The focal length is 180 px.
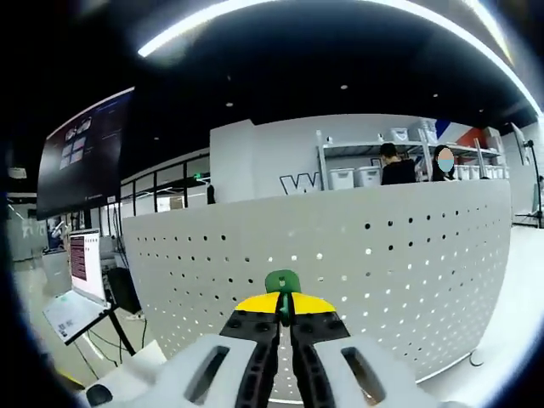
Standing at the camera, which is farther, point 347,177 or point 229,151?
point 229,151

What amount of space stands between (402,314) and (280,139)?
282.0 centimetres

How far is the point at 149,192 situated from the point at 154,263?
4.935m

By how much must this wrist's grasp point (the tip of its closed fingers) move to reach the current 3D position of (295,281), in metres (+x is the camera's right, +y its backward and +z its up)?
(-0.002, 0.006, 0.003)

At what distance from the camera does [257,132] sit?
8.988 feet

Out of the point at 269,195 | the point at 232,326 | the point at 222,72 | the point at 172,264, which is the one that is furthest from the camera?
the point at 269,195

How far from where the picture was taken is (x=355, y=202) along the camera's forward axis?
0.546 feet

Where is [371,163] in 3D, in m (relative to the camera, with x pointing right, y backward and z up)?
(1.355, -2.477, 0.696)

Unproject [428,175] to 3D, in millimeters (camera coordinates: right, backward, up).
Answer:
(1937, -1781, 443)

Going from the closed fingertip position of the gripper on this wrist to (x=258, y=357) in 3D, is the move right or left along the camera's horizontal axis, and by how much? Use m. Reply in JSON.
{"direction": "left", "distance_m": 0.020}

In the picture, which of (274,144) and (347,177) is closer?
(347,177)

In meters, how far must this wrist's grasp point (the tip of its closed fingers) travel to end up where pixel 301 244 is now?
0.054

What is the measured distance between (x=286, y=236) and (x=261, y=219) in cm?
3.1

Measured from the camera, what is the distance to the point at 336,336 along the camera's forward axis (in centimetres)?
5.6

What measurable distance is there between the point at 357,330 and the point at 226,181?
2.757 meters

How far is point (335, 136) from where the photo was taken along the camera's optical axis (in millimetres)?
2577

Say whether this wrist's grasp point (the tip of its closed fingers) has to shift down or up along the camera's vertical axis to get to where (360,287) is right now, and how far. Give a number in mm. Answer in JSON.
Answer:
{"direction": "down", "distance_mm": 29}

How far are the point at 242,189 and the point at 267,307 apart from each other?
266.1 cm

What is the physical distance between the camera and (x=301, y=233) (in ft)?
0.580

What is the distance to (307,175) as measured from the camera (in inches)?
103.47

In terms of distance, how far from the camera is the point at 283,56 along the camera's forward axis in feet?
4.999

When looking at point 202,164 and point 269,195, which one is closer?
point 269,195

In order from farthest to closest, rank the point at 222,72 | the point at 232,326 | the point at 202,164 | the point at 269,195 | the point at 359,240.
the point at 202,164
the point at 269,195
the point at 222,72
the point at 359,240
the point at 232,326

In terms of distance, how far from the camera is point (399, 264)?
15.8 centimetres

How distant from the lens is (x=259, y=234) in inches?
7.27

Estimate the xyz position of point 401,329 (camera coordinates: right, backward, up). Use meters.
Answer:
(0.153, -0.154, -0.155)

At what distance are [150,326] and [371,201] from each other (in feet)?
1.491
